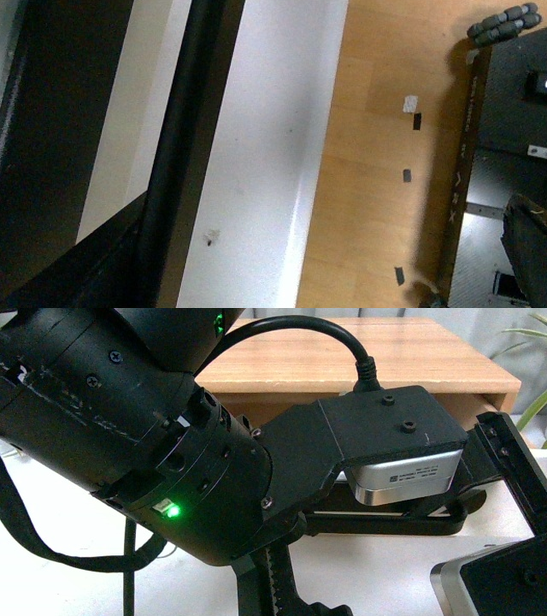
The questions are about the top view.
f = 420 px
Q1. Looking down the gripper's axis, how far ahead of the tips is the white strip at x=262, y=158 in millimetres? Leave out the unit.
A1. 119

Q2. So is the handle at x=188, y=108 left of the fingers, or right of them?
A2. left

Q3. Relative to my gripper, is the white strip at x=262, y=158 on the left or the right?
A3. left

